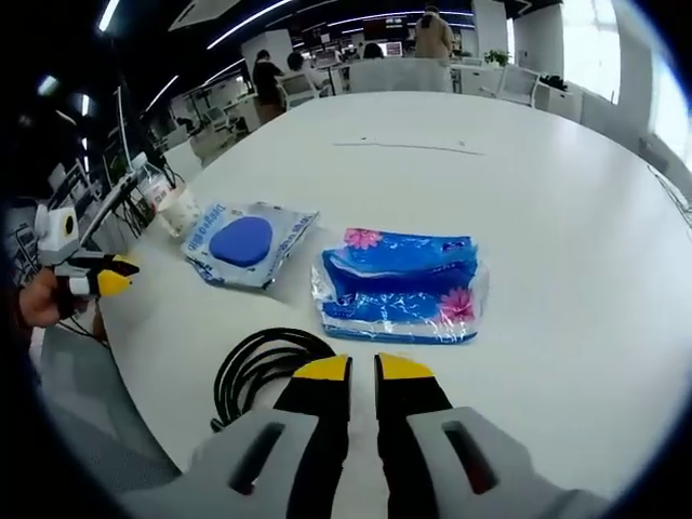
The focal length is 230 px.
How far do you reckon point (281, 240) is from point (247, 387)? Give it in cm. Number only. 15.5
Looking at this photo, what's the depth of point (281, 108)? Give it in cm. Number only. 302.6
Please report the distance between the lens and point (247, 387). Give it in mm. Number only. 153
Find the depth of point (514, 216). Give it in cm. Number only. 22.5
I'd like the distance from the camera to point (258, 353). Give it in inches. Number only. 6.9
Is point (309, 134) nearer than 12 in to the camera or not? No
